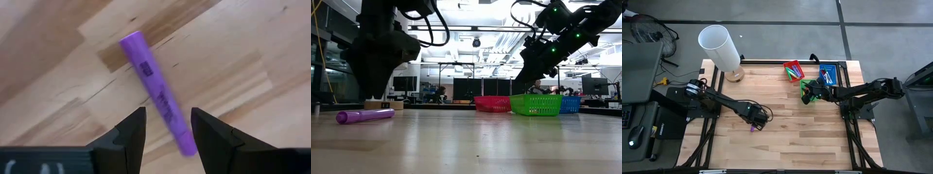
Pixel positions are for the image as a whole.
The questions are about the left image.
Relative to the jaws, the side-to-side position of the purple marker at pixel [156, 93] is 10 millimeters to the left.
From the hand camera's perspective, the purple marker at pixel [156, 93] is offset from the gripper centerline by 10 millimeters up.
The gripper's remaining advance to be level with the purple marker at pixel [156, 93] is 20 millimeters.
